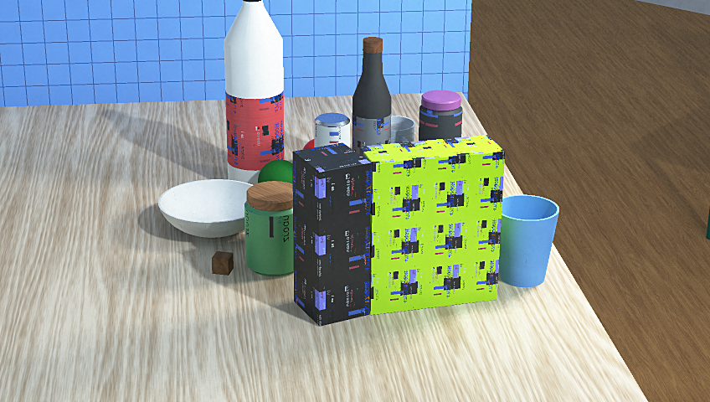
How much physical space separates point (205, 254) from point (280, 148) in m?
0.261

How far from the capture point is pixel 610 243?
3.406m

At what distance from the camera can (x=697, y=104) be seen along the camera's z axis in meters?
4.368

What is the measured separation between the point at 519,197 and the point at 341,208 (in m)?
0.298

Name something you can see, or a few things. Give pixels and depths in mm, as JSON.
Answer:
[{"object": "bowl", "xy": [206, 207], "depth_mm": 2041}, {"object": "cup", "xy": [526, 239], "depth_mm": 1793}]

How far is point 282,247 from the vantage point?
6.016 feet

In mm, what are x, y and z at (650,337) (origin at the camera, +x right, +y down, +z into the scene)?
(636, 295, 2965)

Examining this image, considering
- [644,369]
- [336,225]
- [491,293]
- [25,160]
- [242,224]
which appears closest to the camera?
[336,225]

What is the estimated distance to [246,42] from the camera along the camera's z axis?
2021 mm

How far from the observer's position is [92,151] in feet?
7.463

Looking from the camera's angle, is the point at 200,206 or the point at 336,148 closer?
the point at 336,148

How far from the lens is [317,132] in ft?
6.664

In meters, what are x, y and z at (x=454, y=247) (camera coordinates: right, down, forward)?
(0.126, 0.059, 1.749)

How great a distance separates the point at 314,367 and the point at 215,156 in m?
0.703

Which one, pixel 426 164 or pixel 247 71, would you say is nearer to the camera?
pixel 426 164

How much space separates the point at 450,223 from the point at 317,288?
0.186 metres

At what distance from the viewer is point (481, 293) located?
1.787 metres

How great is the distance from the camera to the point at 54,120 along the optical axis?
2.410 metres
